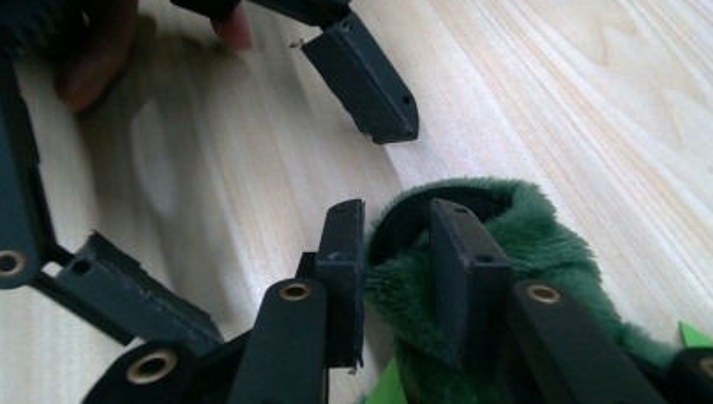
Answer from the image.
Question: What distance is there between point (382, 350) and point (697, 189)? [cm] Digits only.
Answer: 11.7

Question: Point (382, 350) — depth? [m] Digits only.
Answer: 0.108

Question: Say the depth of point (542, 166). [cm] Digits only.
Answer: 13.1

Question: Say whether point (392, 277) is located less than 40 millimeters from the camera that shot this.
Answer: no

